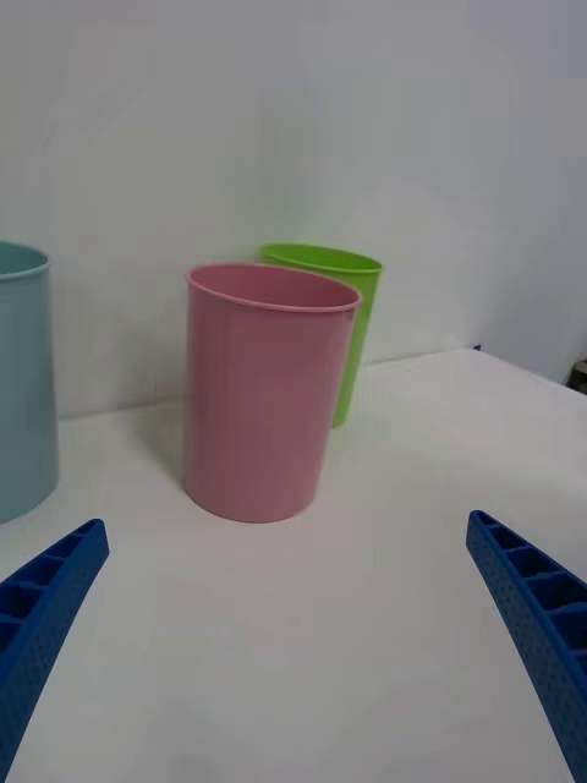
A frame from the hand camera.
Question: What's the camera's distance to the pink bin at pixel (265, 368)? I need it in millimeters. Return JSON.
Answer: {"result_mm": 395}

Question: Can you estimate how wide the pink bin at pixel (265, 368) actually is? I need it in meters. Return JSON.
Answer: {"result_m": 0.139}

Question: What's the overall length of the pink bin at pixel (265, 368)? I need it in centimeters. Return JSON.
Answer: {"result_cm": 26.7}

